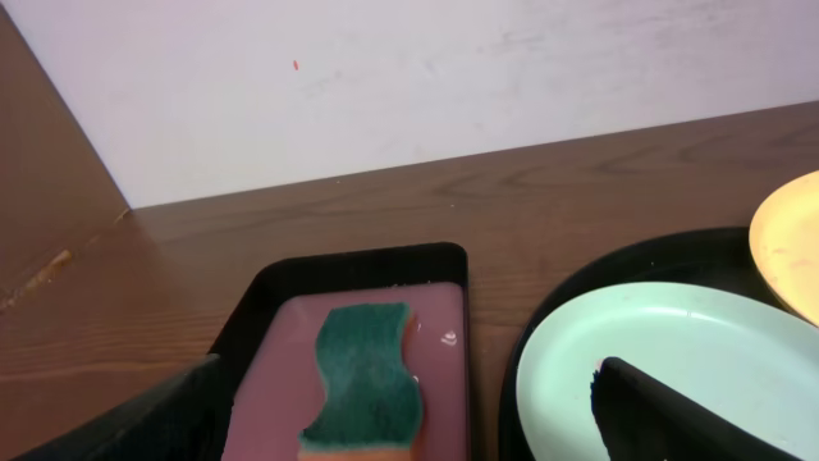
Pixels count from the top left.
what's the side-to-side gap from the fingers to the yellow plate near (786,218) 28.0 cm to the right
How far forward must the end effector still travel before its fingertips draw level with the yellow plate near (786,218)? 21.1 cm
Is the target, the small tray near (700,256), left or right of where the fingers are? Right
The sponge near (365,428) closer than 29 cm to the fingertips? (yes/no) Yes
Is the gripper going to be short of the small tray near (700,256) even after moving 10 cm in the direction it points? (yes/no) Yes
